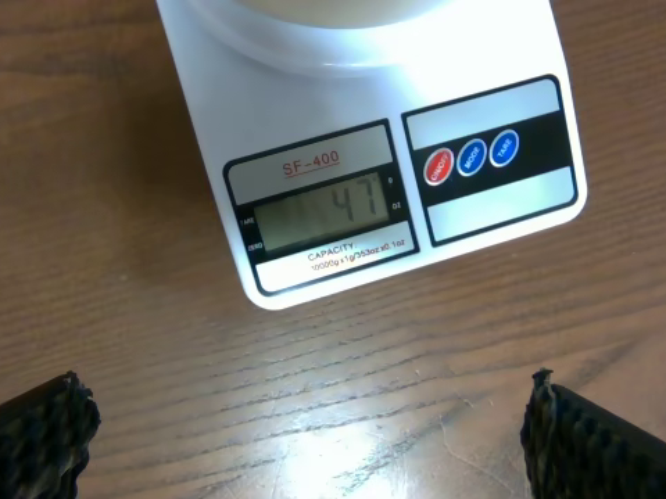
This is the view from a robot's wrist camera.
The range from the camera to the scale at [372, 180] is 0.18 meters.
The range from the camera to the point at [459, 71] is 0.18 meters.
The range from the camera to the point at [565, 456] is 0.08 meters.
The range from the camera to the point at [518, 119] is 0.19 meters.
